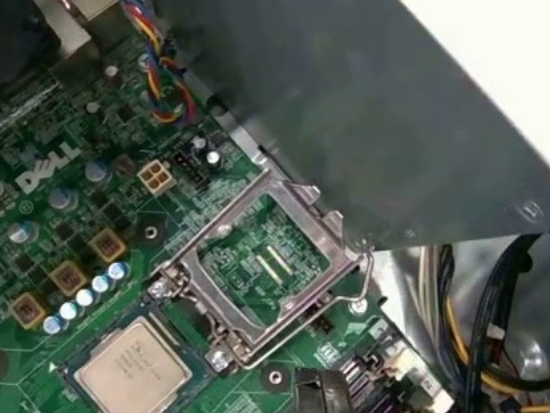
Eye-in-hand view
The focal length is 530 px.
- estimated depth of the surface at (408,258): 0.229 meters
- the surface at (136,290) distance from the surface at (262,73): 0.101 meters
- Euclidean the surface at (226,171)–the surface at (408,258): 0.087 meters
